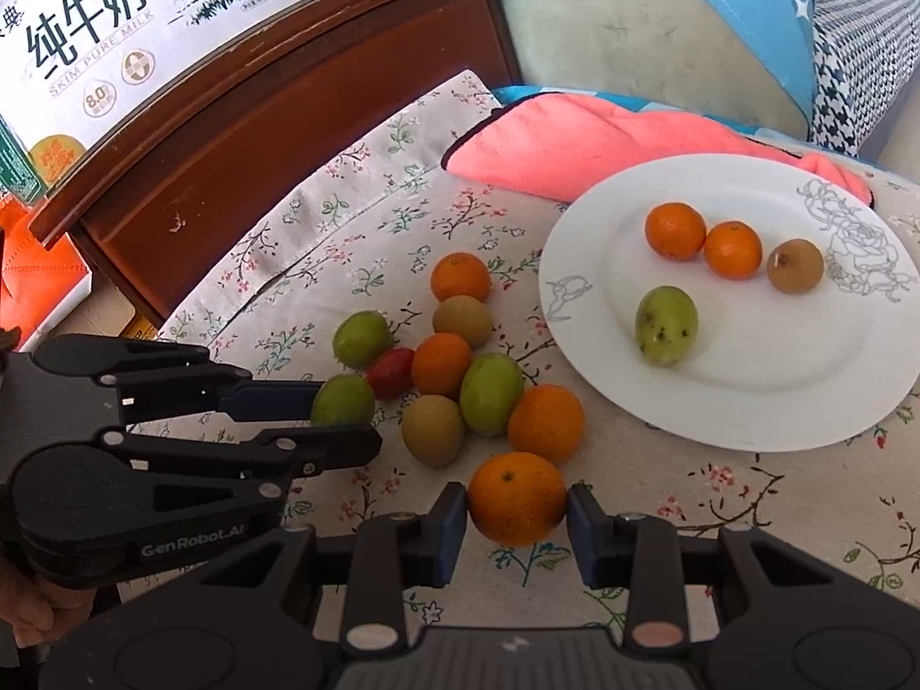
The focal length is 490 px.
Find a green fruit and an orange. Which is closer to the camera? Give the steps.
Green fruit: pixel (342, 399), depth: about 19.6 cm
Orange: pixel (518, 493), depth: about 13.6 cm
Comparison: 13.6 < 19.6
Closer: orange
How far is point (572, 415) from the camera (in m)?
0.186
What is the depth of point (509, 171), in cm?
31.3
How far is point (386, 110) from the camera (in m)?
0.393
